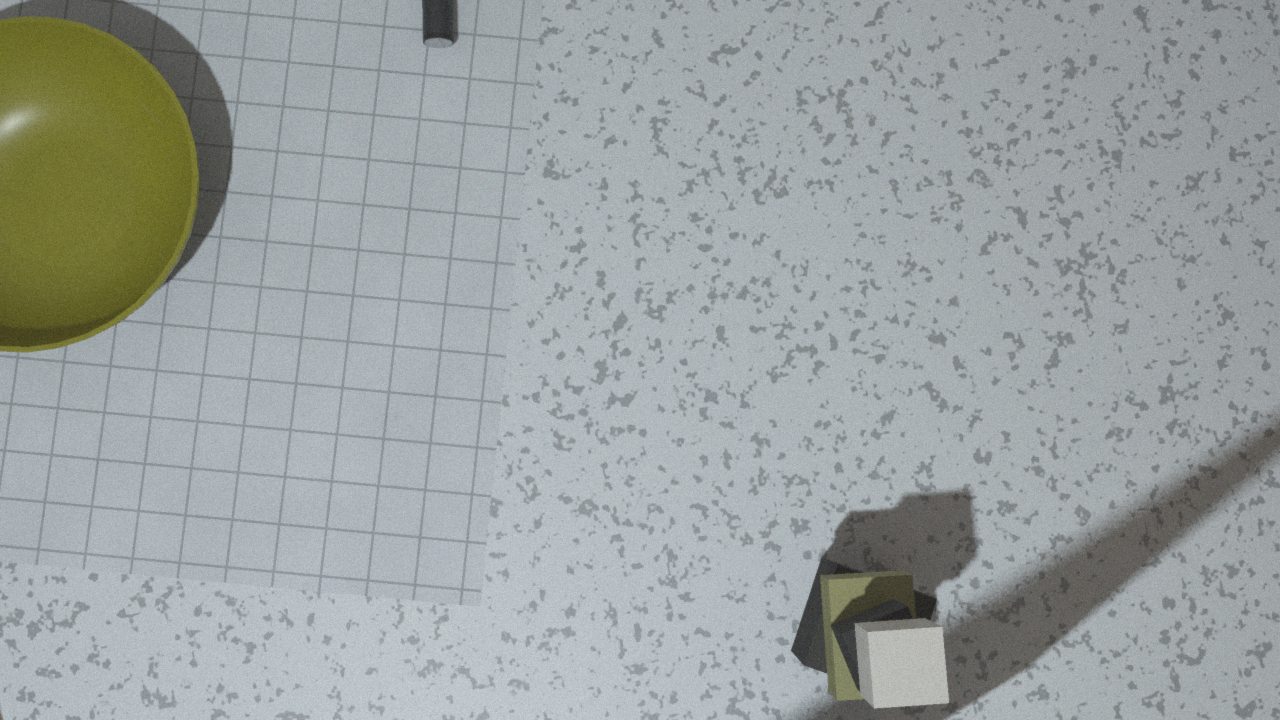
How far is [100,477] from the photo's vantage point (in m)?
0.72

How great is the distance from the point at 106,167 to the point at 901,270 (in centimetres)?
47.3

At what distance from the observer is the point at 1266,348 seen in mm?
733

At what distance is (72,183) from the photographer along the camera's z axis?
735 millimetres

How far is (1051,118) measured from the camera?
74.5 cm

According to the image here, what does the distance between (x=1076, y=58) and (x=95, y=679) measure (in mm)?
679

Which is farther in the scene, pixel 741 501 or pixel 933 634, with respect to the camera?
pixel 741 501

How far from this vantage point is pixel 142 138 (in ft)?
2.40

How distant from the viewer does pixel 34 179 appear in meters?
0.73

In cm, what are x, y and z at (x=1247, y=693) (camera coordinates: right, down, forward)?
(34.8, 19.1, 71.5)

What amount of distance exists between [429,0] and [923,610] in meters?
0.45

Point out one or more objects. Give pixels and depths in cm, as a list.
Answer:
- cube (901, 663): 56.5 cm

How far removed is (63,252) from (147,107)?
0.325 ft

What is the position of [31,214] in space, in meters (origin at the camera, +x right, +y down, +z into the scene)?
(-0.358, -0.086, 0.734)

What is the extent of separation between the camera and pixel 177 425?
2.384ft

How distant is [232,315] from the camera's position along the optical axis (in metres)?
0.73

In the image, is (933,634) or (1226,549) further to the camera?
(1226,549)
